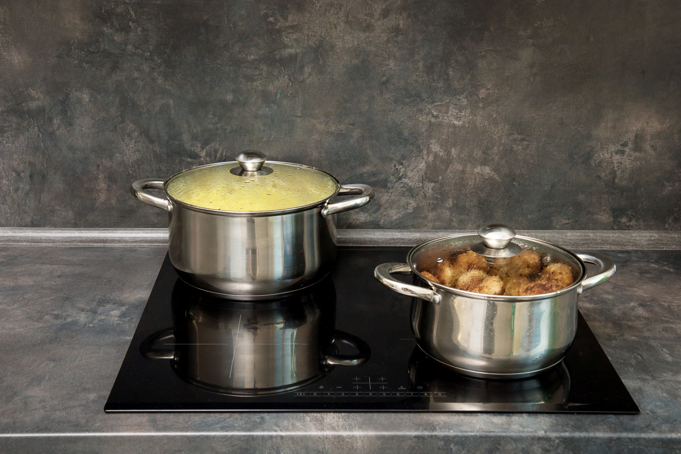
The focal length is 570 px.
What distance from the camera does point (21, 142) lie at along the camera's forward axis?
1251 millimetres

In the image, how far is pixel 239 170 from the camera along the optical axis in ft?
3.59

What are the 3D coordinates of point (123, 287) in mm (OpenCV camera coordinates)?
(-427, 119, 1114)

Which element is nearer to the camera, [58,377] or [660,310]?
[58,377]

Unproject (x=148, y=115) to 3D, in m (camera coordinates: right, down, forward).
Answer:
(-0.42, -0.24, 1.23)

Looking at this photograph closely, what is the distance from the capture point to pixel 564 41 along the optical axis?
1.19m

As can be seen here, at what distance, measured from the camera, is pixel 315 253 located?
1038mm

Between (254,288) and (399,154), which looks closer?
(254,288)

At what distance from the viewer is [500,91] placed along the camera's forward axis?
4.02 ft

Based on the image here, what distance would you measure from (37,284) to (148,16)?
1.92 ft

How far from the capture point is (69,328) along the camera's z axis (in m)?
0.96

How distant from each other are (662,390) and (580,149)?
612 mm

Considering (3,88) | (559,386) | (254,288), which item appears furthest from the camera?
(3,88)

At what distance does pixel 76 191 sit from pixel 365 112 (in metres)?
0.68

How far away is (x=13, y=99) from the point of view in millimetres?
1219

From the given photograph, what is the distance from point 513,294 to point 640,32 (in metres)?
0.73

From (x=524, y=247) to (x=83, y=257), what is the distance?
0.92 meters

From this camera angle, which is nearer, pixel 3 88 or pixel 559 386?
pixel 559 386

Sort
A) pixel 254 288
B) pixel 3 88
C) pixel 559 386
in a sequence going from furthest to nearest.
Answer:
pixel 3 88 > pixel 254 288 > pixel 559 386

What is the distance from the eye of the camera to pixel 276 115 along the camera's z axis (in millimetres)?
1237

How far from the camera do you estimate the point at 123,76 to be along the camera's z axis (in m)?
1.21

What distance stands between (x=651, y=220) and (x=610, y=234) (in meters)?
0.10

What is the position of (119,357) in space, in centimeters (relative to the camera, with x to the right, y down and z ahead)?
(-35, 20, 89)
